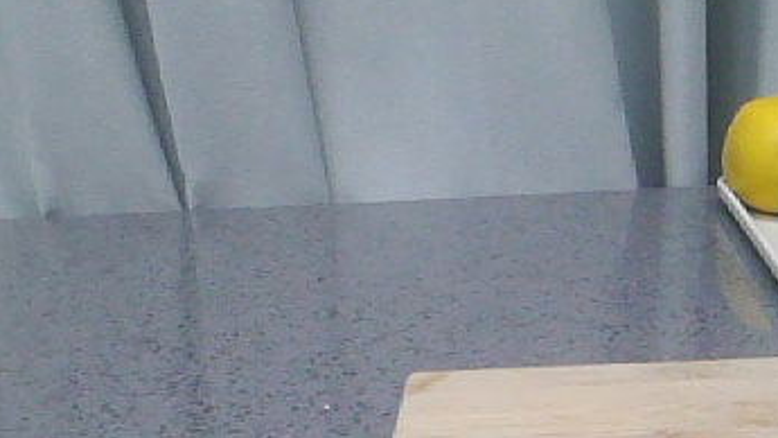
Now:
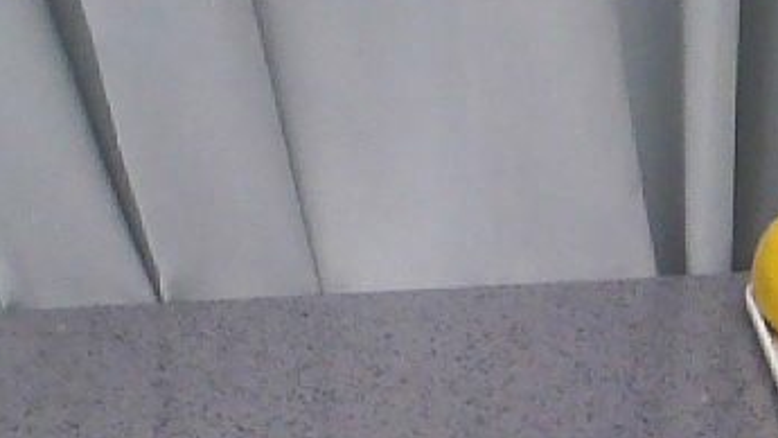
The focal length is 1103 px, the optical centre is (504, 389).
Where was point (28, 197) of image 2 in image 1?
[74, 104]
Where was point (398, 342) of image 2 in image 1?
[403, 228]
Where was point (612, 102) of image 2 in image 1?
[595, 20]
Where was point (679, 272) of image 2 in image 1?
[660, 188]
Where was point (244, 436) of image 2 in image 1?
[264, 276]
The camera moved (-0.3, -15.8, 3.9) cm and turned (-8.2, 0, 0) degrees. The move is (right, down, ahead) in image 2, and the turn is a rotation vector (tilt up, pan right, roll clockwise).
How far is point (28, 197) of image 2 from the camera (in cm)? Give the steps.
Same point in image 1: (74, 104)
Lens distortion: small
With the camera's turn undone = (74, 104) rotated by (8.2, 0, 0) degrees = (53, -72)
Disparity in y = -72 - 197 = -269 px
Pixels from centre = -72 - 389 = -461 px
Depth = (focal length * move down - pixels from centre * move ahead) / disparity = (1103 * (-15.8) - (-461) * 3.9) / (-269) = (-17427.4 - (-1797.9)) / (-269) = -15629.5 / (-269) = 58.1 cm
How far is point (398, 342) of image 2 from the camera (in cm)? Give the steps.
Same point in image 1: (403, 228)
Lens distortion: small
With the camera's turn undone = (403, 228) rotated by (8.2, 0, 0) degrees = (400, 62)
Disparity in y = 62 - 342 = -280 px
Pixels from centre = 62 - 389 = -327 px
Depth = (focal length * move down - pixels from centre * move ahead) / disparity = (1103 * (-15.8) - (-327) * 3.9) / (-280) = (-17427.4 - (-1275.3)) / (-280) = -16152.1 / (-280) = 57.7 cm
